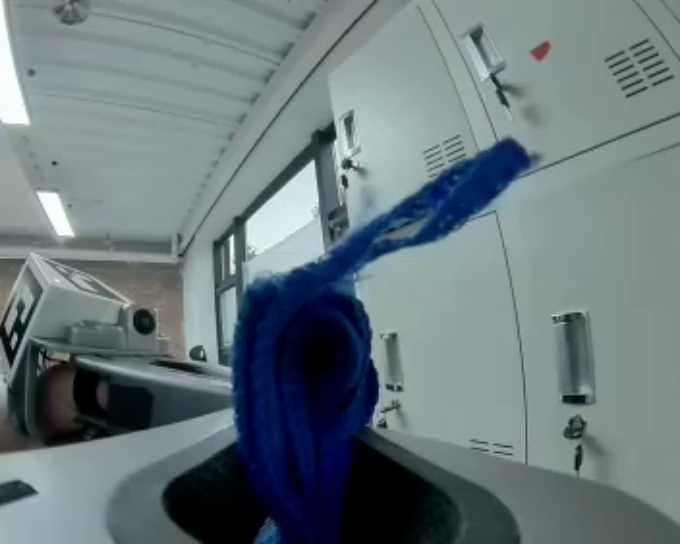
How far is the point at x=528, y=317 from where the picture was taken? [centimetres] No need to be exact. The camera is 33 cm from the point at x=528, y=317.
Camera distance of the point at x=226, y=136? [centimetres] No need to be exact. The camera is 219 cm from the point at x=226, y=136.
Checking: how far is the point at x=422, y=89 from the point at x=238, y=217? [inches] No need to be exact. Best guess: 124 in.
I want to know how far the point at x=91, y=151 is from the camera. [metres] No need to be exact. About 1.83 m.
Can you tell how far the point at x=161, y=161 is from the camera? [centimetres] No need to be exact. Roughly 228 cm from the viewpoint.
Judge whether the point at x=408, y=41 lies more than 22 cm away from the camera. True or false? true
